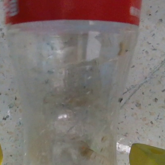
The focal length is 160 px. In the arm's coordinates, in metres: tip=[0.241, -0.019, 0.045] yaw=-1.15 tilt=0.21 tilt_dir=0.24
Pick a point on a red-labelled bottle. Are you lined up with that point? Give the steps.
Red-labelled bottle: at (71, 97)
Spot straight below the gripper: (63, 125)
Gap right in the picture ≈ 0.005 m
Gap up in the picture ≈ 0.023 m
Picture right, in the arm's axes = (cos(yaw), sin(yaw)) = (cos(-1.15), sin(-1.15)) = (0.408, -0.913)
Picture up, in the arm's axes = (-sin(yaw), cos(yaw)) = (0.913, 0.408)
Move = gap right · picture right + gap up · picture up = 0.005 · (0.408, -0.913) + 0.023 · (0.913, 0.408) = (0.023, 0.005) m
New position = tip + move = (0.241, -0.019) + (0.023, 0.005) = (0.264, -0.014) m
Distance to move = √(0.023² + 0.005²) = 0.024 m
Lined up (within 0.02 m)? 0.024 ≥ 0.02, so no
